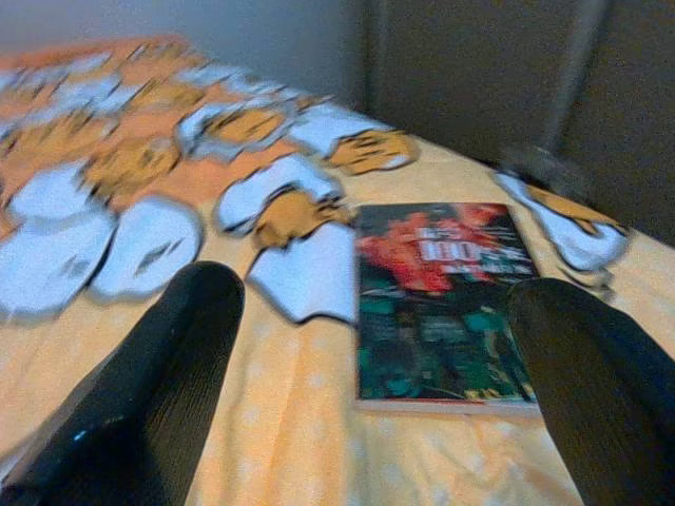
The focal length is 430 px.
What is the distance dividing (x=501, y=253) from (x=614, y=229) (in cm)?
13.1

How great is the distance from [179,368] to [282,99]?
63.9 cm

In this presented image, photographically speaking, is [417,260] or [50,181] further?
[50,181]

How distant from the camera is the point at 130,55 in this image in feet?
2.965

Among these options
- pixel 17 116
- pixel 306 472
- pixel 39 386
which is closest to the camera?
pixel 306 472

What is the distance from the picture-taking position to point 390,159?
1.599 ft

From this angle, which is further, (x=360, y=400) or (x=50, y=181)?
(x=50, y=181)

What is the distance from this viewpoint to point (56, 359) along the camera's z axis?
0.889 ft

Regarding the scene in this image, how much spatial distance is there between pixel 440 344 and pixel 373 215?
147 mm

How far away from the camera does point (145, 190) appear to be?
44.2 cm

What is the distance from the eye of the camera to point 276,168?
46.6cm

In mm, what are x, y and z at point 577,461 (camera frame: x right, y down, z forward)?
(42, 37, 76)

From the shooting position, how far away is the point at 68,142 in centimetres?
55.2

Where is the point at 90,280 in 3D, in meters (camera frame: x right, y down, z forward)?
(-0.194, 0.021, 0.330)

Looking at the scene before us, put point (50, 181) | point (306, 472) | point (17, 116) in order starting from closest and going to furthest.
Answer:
1. point (306, 472)
2. point (50, 181)
3. point (17, 116)

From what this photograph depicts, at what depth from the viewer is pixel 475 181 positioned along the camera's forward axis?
1.470ft

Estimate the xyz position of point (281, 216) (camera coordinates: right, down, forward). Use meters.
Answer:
(-0.054, -0.033, 0.385)

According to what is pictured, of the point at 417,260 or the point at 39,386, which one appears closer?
the point at 39,386

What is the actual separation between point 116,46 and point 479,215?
95.1 cm

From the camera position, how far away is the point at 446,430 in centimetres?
23.1

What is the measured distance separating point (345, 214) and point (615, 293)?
0.734 ft

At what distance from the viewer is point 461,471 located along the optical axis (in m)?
0.214
